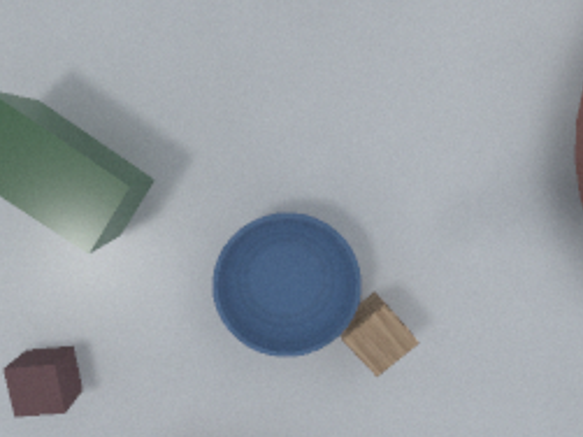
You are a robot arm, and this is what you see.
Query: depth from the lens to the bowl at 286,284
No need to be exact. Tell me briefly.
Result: I'd say 321 millimeters.
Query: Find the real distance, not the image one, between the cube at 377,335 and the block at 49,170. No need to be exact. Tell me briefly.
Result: ~190 millimeters
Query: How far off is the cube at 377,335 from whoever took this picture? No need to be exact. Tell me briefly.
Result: The cube at 377,335 sits about 299 millimeters away.
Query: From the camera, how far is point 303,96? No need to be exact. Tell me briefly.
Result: Somewhere near 313 millimeters.
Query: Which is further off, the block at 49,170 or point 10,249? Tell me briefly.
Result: The farther one is point 10,249.
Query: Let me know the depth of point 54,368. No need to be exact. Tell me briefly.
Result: I'd estimate 294 millimeters.
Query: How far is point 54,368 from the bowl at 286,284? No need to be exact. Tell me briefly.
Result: 144 millimeters
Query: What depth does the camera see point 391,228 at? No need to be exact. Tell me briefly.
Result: 323 millimeters or so.
